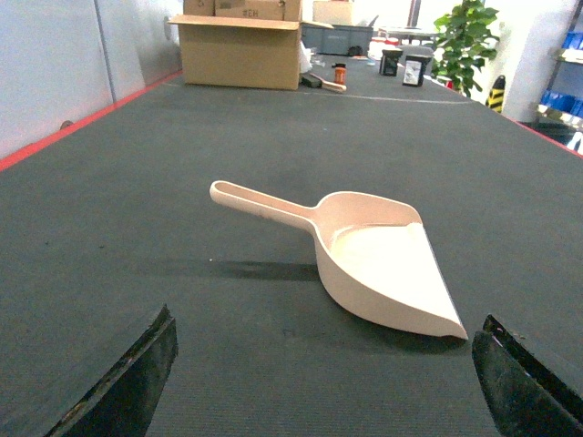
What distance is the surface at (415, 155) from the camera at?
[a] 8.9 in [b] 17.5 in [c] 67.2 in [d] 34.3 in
[d]
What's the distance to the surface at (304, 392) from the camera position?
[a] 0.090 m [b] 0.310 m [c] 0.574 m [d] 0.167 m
[b]
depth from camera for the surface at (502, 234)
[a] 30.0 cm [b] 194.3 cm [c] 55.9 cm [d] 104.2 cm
[c]
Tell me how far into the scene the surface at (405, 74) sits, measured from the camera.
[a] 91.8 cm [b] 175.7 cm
[b]
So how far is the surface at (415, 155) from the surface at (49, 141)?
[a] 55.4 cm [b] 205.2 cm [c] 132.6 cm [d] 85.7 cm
[d]
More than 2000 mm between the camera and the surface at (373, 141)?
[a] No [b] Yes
[a]
